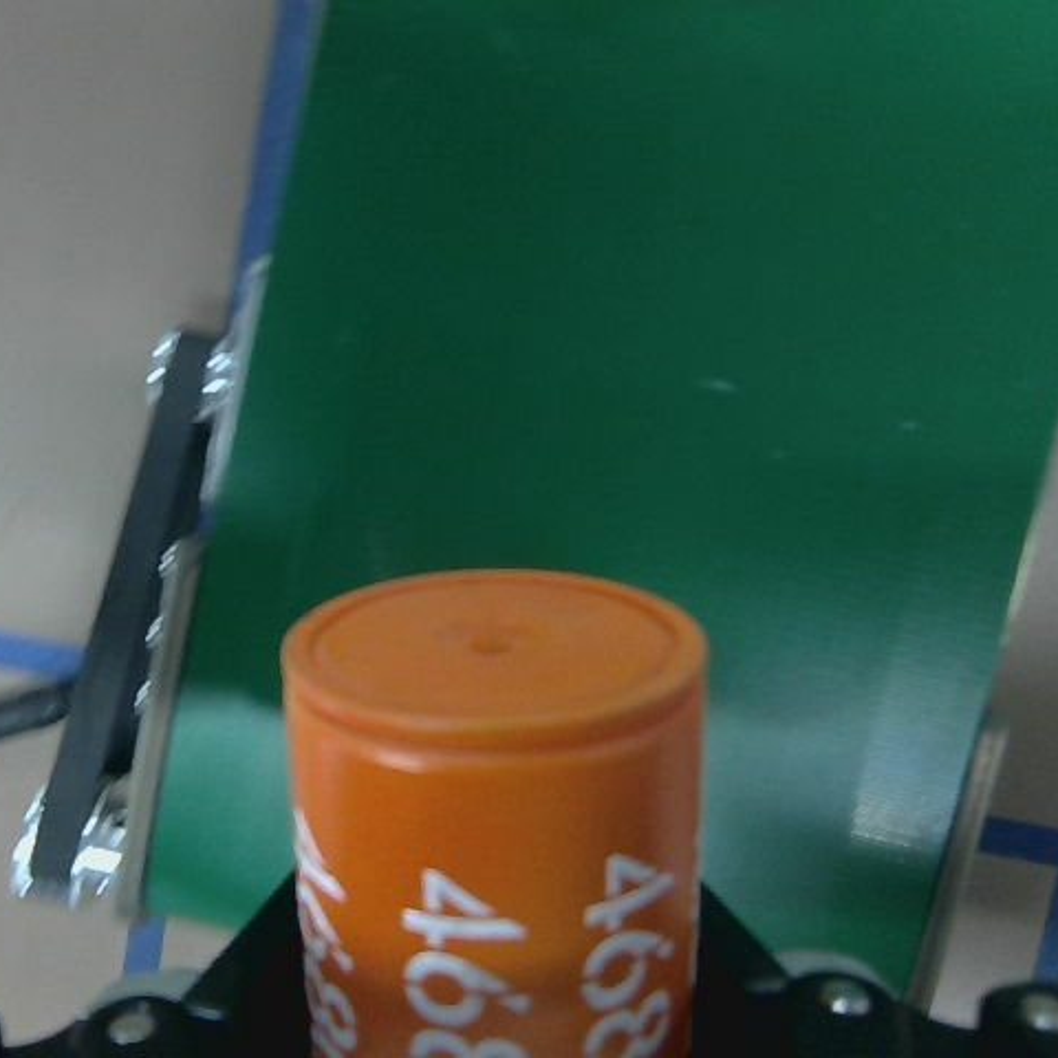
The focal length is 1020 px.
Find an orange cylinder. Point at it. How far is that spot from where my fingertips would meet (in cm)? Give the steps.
Where the fingertips would meet: pixel (477, 899), depth ~ 16.0 cm
Orange cylinder: pixel (497, 721), depth ~ 9.8 cm
Forward = object depth - fingertip depth = 9.8 - 16.0 = -6.2 cm
Right of the fingertips ~ -0.3 cm
Down from the fingertips ~ -3.9 cm
Distance = sqrt(forward**2 + right**2 + down**2) = sqrt((-6.2)**2 + (-0.3)**2 + (-3.9)**2) = 7.3 cm
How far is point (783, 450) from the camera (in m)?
0.19
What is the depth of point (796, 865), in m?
0.19
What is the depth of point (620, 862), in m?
0.10
